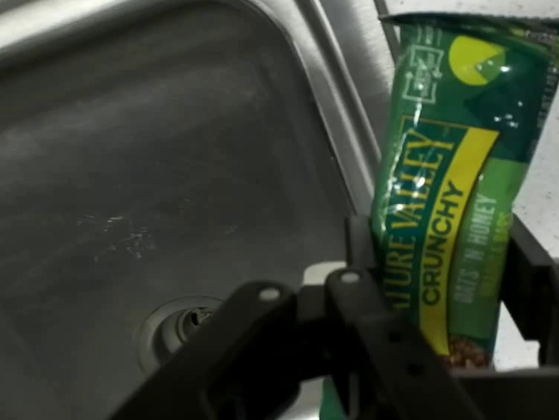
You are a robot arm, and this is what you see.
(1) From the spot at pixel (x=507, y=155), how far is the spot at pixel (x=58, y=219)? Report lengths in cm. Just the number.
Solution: 39.4
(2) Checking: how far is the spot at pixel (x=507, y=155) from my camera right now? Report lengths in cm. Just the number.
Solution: 13.2
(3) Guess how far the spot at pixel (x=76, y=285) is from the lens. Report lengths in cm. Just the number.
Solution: 47.6
